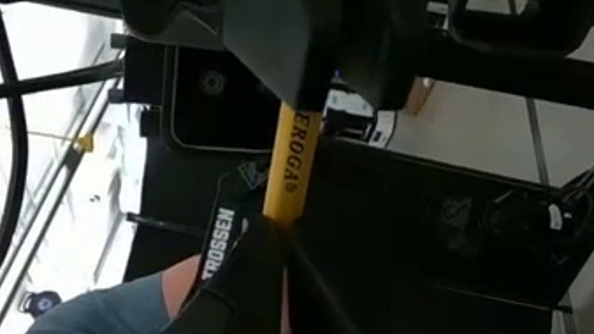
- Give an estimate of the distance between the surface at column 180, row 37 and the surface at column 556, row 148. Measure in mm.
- approx 2905 mm
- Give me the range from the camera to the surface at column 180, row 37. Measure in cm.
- That's 13.5 cm.
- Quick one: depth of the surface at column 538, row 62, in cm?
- I'd estimate 54.7 cm.
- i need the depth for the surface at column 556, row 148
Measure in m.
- It's 2.775 m away.
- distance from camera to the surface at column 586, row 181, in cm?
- 74.5 cm, roughly.
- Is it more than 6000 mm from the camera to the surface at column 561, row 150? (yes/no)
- no
